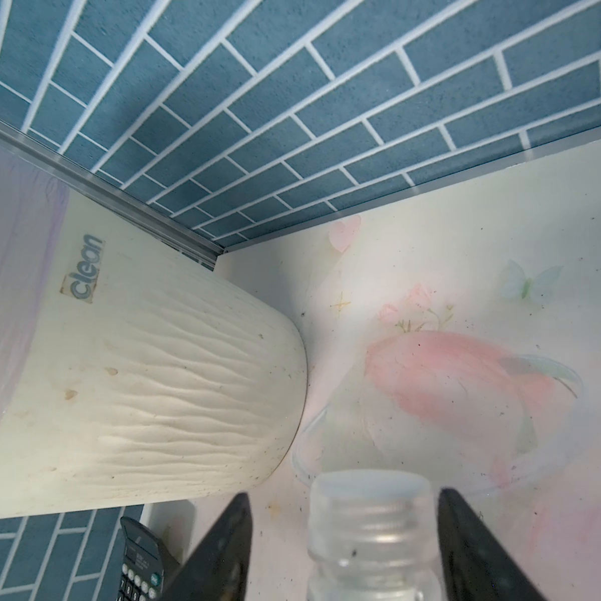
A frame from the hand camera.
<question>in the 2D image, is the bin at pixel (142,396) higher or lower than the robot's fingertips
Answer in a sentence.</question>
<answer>In the 2D image, the bin at pixel (142,396) appears higher than the robot's fingertips.</answer>
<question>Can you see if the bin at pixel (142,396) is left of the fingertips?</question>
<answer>yes</answer>
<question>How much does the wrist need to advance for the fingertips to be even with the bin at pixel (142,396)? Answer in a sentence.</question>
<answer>Ignoring sideways offset, the bin at pixel (142,396) is ahead of the fingertips along the approach axis by 136 mm.</answer>
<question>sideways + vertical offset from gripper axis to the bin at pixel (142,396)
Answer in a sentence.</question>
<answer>The alignment correction needed for the bin at pixel (142,396) in the gripper frame is 143 mm to the left and 74 mm down.</answer>
